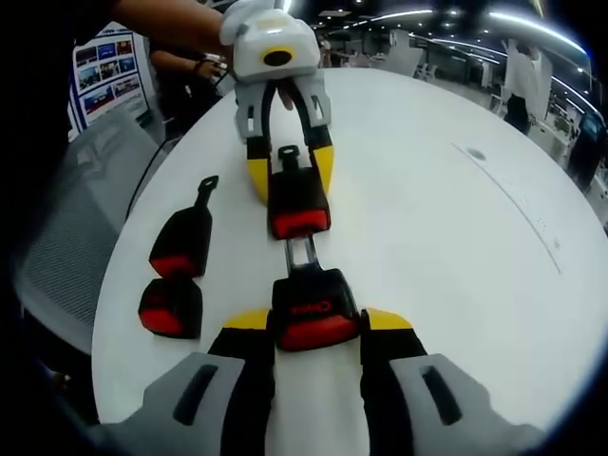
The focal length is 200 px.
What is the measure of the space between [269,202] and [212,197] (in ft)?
0.355

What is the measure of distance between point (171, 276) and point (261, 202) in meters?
0.124

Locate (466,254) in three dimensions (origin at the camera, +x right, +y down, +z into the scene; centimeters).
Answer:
(14.7, 2.8, 14.6)

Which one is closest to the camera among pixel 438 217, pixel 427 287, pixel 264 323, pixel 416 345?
pixel 416 345

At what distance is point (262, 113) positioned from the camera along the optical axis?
17.4 centimetres

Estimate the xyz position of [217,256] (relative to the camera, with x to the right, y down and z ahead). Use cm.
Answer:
(-8.9, 3.0, 17.5)

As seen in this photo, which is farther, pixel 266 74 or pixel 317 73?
pixel 317 73

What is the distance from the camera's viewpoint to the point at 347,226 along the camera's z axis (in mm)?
184

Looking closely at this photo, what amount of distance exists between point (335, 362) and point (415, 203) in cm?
17.2

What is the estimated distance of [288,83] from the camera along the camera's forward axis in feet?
0.547

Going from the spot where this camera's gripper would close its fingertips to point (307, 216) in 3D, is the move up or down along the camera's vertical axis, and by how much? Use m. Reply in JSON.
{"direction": "up", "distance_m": 0.069}

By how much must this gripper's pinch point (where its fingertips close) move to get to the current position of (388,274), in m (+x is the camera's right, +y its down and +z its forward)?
(0.057, -0.022, 0.022)

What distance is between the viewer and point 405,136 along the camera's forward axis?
30.8cm

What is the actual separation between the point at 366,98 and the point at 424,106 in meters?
0.182

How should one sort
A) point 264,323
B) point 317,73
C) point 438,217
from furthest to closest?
point 438,217, point 317,73, point 264,323

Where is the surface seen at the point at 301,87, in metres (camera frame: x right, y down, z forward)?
(-0.009, -0.133, 0.164)

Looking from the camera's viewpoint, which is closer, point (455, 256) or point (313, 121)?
point (455, 256)

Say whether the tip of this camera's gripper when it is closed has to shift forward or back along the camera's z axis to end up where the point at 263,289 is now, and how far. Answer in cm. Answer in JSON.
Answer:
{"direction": "forward", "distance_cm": 2.4}

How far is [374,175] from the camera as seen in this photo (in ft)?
0.765

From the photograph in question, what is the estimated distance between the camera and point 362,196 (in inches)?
8.25

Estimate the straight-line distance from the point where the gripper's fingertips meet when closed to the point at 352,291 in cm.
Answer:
3.4

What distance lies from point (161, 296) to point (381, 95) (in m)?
0.723

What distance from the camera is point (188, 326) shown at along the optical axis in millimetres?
115

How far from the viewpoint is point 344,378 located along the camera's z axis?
0.100 metres

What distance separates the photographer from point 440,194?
0.202 meters

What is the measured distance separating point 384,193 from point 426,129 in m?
0.256

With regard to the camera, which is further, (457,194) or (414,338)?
(457,194)
